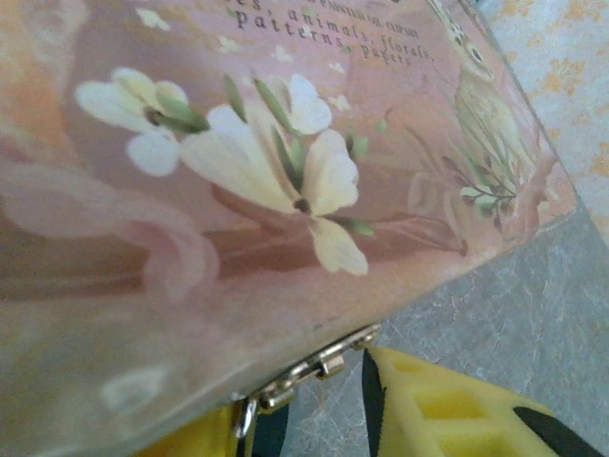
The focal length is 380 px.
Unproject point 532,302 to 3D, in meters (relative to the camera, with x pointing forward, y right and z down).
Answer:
(0.270, 0.169, 0.053)

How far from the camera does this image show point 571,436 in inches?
2.23

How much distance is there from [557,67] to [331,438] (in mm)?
636

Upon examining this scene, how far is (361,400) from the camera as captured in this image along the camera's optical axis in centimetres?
14.7

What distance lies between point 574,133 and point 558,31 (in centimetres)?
15.1

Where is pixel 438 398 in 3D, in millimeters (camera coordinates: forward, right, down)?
(66, 25, 30)

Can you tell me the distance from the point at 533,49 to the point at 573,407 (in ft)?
1.761

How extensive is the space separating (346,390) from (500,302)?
15.0cm

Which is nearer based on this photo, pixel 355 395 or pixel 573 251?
pixel 355 395

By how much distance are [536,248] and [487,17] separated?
48.1 centimetres

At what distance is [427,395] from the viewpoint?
6.6cm

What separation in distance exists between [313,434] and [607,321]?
1.181 feet

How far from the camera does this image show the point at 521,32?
575 millimetres

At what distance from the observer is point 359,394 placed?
0.147 meters

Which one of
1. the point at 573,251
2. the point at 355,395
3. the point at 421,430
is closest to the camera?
the point at 421,430

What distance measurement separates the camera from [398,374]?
0.234 feet

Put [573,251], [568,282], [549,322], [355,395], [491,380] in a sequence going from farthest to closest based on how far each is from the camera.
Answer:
[573,251], [568,282], [549,322], [491,380], [355,395]

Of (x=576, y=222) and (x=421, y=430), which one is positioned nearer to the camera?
(x=421, y=430)

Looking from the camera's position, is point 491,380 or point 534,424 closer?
point 534,424

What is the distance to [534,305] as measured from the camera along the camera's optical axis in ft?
0.888

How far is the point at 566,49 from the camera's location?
1.759 feet

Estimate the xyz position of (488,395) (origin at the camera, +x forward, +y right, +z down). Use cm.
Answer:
(6.7, 3.4, 3.0)

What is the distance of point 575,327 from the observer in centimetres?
29.9
